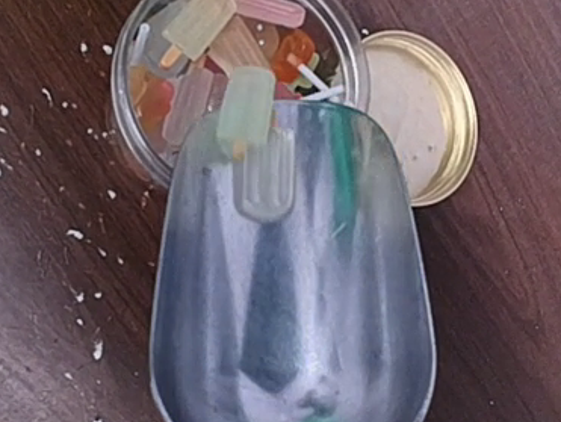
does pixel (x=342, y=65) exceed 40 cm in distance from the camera No
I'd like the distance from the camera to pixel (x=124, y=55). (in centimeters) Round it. 15
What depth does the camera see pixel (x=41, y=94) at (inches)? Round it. 7
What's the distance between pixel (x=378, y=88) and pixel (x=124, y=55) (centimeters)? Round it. 13
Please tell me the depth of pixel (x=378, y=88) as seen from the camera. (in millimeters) 239
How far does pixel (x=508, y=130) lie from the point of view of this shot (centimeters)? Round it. 28
